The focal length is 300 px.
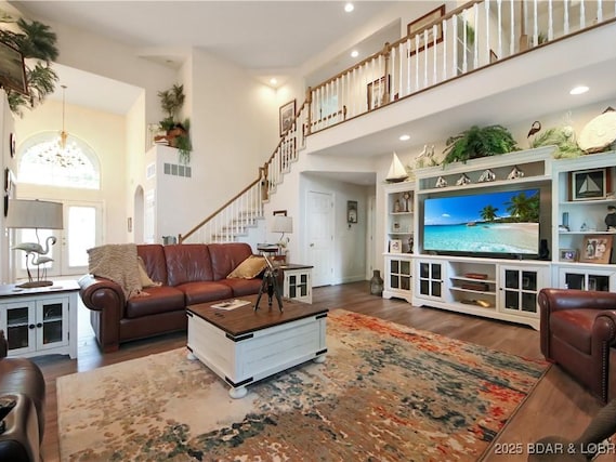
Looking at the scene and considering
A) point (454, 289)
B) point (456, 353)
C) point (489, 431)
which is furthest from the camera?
point (454, 289)

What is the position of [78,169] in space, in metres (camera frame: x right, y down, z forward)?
(-5.93, -1.60, 7.64)

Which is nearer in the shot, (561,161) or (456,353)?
(456,353)

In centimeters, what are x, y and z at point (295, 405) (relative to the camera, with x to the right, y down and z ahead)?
(-9, 112, 194)

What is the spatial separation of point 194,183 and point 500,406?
6.25m

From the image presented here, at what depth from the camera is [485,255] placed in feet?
13.3

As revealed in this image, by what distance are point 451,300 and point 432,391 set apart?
8.19 ft

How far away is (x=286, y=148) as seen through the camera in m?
6.42

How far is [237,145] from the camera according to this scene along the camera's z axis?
7196 mm

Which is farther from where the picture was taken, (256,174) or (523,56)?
(256,174)

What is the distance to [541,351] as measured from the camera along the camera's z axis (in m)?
2.63

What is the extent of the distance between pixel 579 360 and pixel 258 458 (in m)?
2.28

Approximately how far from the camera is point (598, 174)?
3348mm

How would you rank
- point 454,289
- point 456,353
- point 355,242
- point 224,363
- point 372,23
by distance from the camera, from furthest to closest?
point 355,242
point 372,23
point 454,289
point 456,353
point 224,363

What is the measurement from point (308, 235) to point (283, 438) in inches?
179

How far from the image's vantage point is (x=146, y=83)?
6.66m

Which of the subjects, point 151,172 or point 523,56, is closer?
point 523,56

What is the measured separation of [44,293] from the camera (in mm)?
2479

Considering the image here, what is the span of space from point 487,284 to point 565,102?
2.35 metres

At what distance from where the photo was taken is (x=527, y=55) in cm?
302

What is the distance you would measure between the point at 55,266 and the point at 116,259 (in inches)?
229

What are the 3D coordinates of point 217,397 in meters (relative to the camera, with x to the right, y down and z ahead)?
(-0.62, 1.12, 2.01)

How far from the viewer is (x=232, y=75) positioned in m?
7.07
